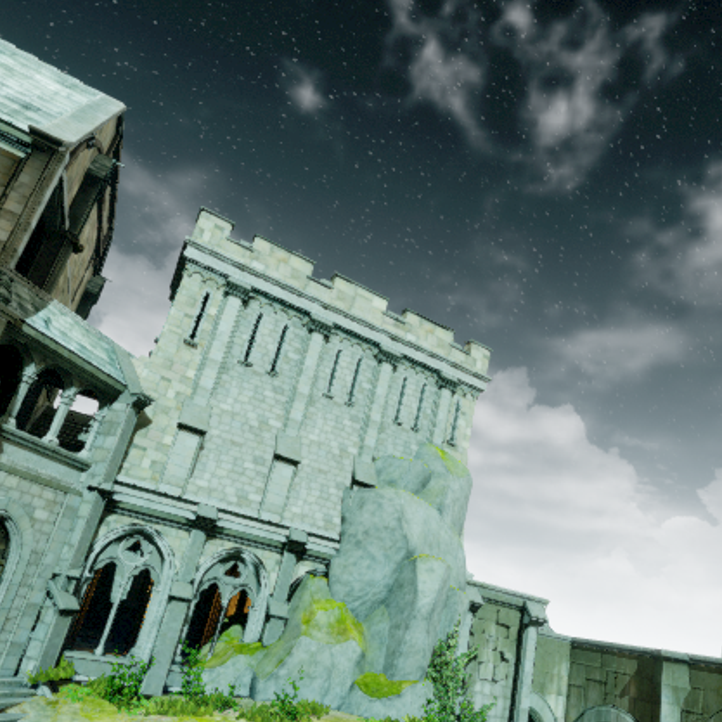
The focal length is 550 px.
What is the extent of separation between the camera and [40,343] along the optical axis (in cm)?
1595

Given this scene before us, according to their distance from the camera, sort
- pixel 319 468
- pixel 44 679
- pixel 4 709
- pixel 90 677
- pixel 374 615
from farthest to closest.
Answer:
1. pixel 319 468
2. pixel 374 615
3. pixel 90 677
4. pixel 44 679
5. pixel 4 709

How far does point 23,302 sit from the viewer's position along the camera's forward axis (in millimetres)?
16131

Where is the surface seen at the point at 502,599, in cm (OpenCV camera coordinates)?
(600, 1013, 2184)

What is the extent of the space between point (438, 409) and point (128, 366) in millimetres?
12279

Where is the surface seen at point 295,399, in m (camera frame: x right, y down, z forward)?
(-2.46, 1.58, 21.46)

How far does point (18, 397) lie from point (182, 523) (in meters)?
5.93

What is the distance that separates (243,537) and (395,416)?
9532mm

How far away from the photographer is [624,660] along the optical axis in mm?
20472

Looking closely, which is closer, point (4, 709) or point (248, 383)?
point (4, 709)

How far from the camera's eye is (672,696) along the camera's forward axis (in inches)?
706

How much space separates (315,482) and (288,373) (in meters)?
4.39

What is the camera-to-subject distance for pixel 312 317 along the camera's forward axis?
74.0 ft

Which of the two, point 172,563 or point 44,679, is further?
point 172,563

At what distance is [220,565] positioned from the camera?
1851 centimetres

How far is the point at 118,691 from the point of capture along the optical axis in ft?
49.8

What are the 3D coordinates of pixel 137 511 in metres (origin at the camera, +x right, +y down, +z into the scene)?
(-6.99, 4.85, 17.63)

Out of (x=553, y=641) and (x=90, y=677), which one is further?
(x=553, y=641)

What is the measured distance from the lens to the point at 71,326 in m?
17.8

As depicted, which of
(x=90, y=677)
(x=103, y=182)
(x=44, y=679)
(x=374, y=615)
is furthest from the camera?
(x=103, y=182)

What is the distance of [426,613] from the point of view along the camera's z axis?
1751cm

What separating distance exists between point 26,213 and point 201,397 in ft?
23.4

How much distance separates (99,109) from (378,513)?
17.6m
